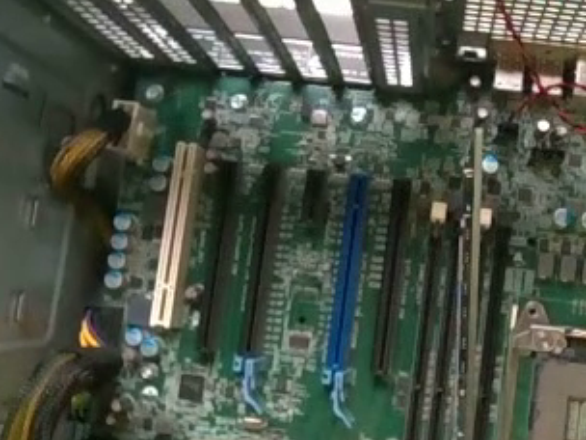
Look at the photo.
[INFO] distance from camera to the spot at <157, 72>: 385 mm
[INFO] the processor socket near <583, 410> range from camera: 331 mm
[INFO] distance from camera to the spot at <342, 8>: 273 mm
[INFO] the spot at <376, 431> camera range: 348 mm
